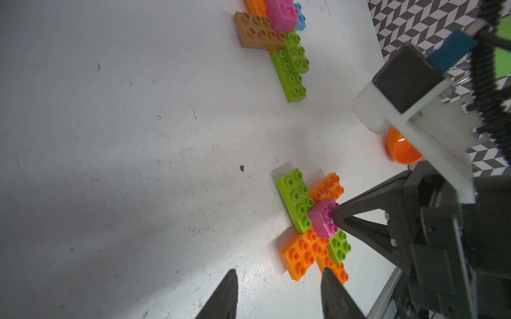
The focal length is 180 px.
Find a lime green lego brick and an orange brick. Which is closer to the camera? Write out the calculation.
Lime green lego brick: pixel (291, 186), depth ≈ 20.7 cm
Orange brick: pixel (327, 188), depth ≈ 23.8 cm
Compare the depths: 20.7 < 23.8
Answer: lime green lego brick
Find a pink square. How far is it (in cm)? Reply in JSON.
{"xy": [320, 214], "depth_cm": 19.6}
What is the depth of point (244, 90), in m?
0.21
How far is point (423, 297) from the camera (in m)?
0.11
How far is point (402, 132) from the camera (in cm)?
11.2
